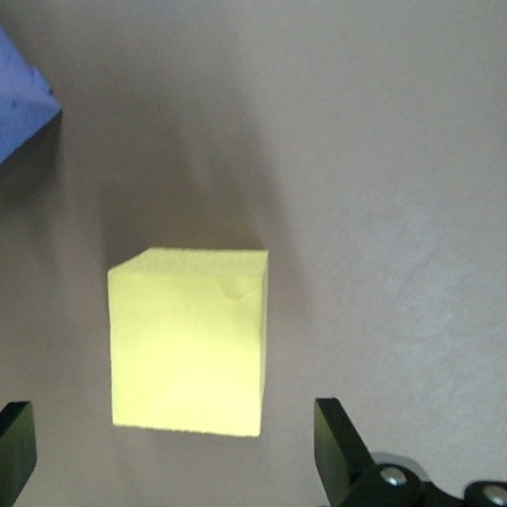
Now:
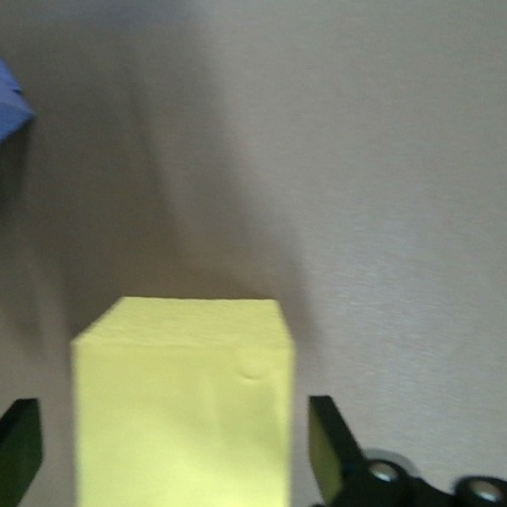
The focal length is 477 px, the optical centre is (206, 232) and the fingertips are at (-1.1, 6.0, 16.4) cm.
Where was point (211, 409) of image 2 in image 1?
[204, 320]
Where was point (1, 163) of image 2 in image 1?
[40, 148]
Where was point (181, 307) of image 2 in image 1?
[189, 252]
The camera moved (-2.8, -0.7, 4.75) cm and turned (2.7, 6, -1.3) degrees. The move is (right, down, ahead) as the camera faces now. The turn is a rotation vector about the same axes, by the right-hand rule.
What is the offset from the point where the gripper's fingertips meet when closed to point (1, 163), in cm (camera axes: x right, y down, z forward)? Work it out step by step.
Match in image 1: (40, 148)
Lens distortion: small
Corrected for the turn = (40, 148) rotated by (-2.7, -6, 1.3) degrees = (-15, 163)
Parallax in x = -15 − 1 = -16 px
Pixels from centre = -15 − 206 = -221 px
Depth = (focal length × move right − pixels from centre × move ahead) / parallax = (477 × (-2.8) − (-221) × 4.75) / (-16) = (-1335.6 − (-1049.75)) / (-16) = -285.85 / (-16) = 17.9 cm
Right of the camera = (x − centre x) × depth / focal length = (1 − 206) × 17.9 / 477 = -7.7 cm
Down from the camera = (y − centre y) × depth / focal length = (163 − 232) × 17.9 / 477 = -2.6 cm
Offset = (right, down, depth) − fingertips = (-7.7, -2.6, 17.9) − (-1.1, 6.0, 16.4) = (-6.6, -8.6, 1.5) cm
Is that point where the fingertips would close? no
